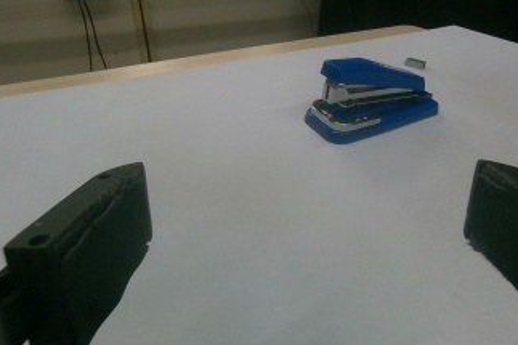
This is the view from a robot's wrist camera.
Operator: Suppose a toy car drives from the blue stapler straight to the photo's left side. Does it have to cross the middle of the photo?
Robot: Yes.
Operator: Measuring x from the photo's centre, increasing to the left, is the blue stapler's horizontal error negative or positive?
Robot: Negative.
